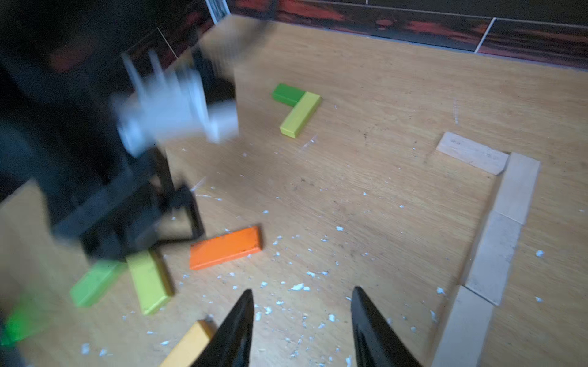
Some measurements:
Work out how far left or right the yellow-green block at (300, 114) is from the claw. Use a full sentence.
The lateral shift required before the jaws line up with the yellow-green block at (300, 114) is 4 millimetres to the right.
What forward distance along the approach axis separates the fingertips from the yellow-green block at (300, 114)? Use a full sentence.
The approach depth from the fingertips to the yellow-green block at (300, 114) is about 296 millimetres.
